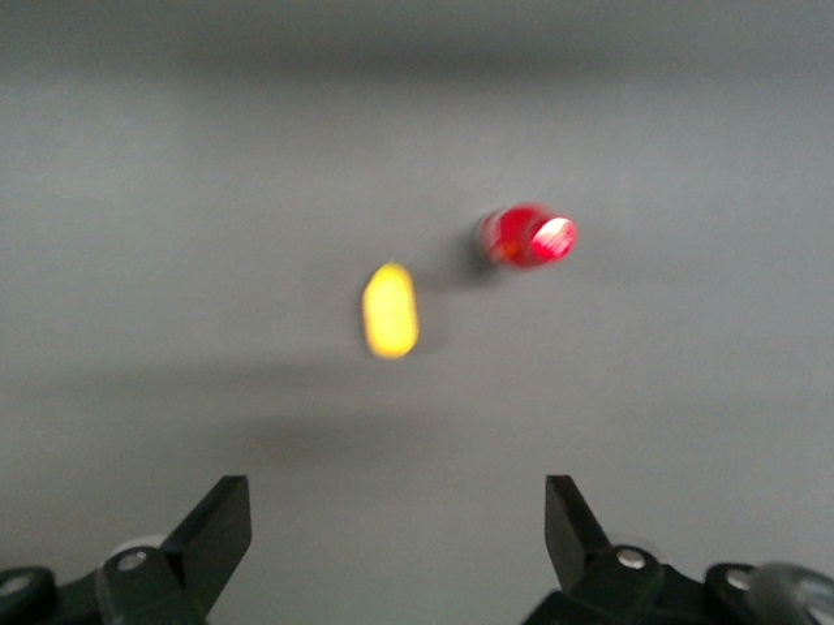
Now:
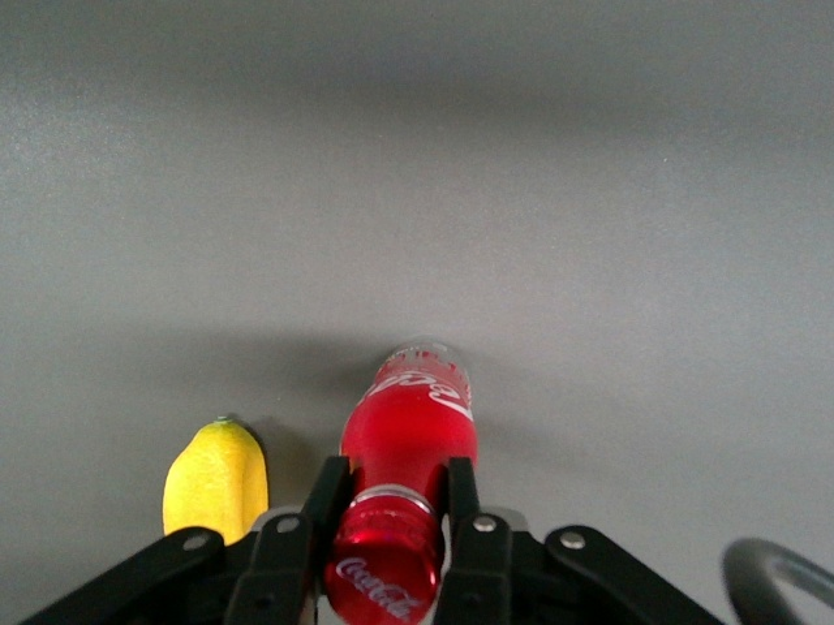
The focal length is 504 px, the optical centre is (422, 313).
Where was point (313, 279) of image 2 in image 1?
[429, 179]
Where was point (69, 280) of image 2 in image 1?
[281, 193]
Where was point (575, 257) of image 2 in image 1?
[579, 153]
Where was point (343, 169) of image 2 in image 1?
[442, 112]
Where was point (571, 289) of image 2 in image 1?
[578, 173]
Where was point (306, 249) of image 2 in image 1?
[423, 162]
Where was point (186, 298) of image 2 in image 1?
[354, 198]
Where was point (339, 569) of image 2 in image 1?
moved
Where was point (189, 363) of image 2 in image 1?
[358, 238]
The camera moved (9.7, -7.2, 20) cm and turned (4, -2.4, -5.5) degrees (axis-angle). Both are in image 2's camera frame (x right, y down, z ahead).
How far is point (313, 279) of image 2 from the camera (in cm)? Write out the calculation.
Match in image 1: (429, 179)
Lens distortion: small
Corrected for the turn = (429, 179) rotated by (-4, 2.4, 5.5) degrees = (461, 218)
Parallax in x = 461 - 313 = 148 px
Pixels from centre = 461 - 422 = 39 px
Depth = (focal length * move right - pixels from centre * move ahead) / parallax = (504 * 9.7 - 39 * 20) / 148 = (4888.8 - 780) / 148 = 4108.8 / 148 = 27.8 cm
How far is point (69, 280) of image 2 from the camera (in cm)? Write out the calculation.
Match in image 1: (281, 193)
Lens distortion: small
Corrected for the turn = (281, 193) rotated by (-4, 2.4, 5.5) degrees = (316, 219)
Parallax in x = 316 - 69 = 247 px
Pixels from centre = 316 - 422 = -106 px
Depth = (focal length * move right - pixels from centre * move ahead) / parallax = (504 * 9.7 - (-106) * 20) / 247 = (4888.8 - (-2120)) / 247 = 7008.8 / 247 = 28.4 cm
